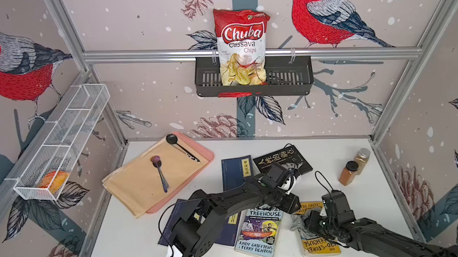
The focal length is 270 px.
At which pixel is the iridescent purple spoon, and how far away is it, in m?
(156, 161), 1.136 m
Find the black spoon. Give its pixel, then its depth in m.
(172, 139), 1.214 m
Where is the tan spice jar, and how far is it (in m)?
(361, 157), 1.030 m
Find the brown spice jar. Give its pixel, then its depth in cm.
(347, 174), 101.7 cm
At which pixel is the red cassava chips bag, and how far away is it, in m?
(243, 47), 0.831 m
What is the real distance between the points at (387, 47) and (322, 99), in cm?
29.5
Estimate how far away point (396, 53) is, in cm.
97.1
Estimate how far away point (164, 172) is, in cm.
110.4
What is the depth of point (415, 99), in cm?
101.4
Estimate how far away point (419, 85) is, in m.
1.00
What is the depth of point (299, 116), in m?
1.22
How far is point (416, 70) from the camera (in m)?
0.98
